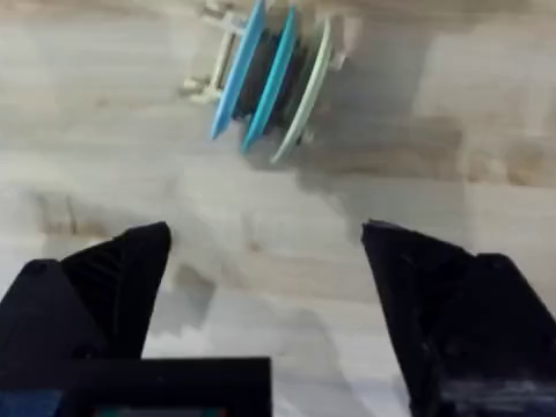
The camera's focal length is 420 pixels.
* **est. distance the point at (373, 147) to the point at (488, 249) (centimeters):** 14.8
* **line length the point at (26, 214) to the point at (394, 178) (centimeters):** 39.0
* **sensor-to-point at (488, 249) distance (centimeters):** 41.0
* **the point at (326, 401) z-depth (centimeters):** 48.5
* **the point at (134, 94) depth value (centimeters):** 40.1
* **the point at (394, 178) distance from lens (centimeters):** 39.9
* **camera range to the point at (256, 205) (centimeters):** 42.2
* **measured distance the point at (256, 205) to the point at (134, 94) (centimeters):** 15.9
